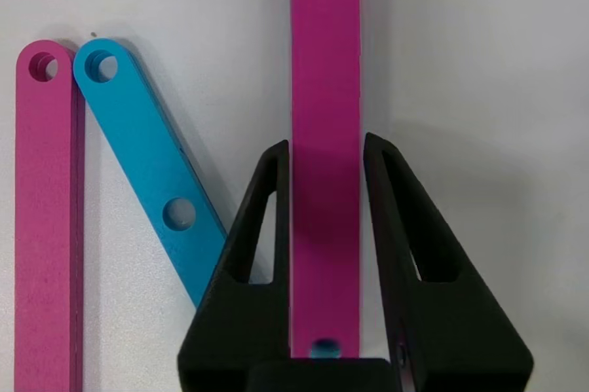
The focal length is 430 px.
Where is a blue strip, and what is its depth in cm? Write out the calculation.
Position in the image: (126, 108)
Opposite edges: (129, 180), (183, 152)
Size in the image = sqrt((183 - 129)^2 + (180 - 152)^2) = 61 px
Physical size ≈ 1.8 cm
Depth = focal length * physical size / size in the image = 430 * 1.8 / 61 = 12.7 cm
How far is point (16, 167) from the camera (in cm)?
13.0
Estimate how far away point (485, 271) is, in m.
0.130
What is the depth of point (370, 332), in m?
0.131
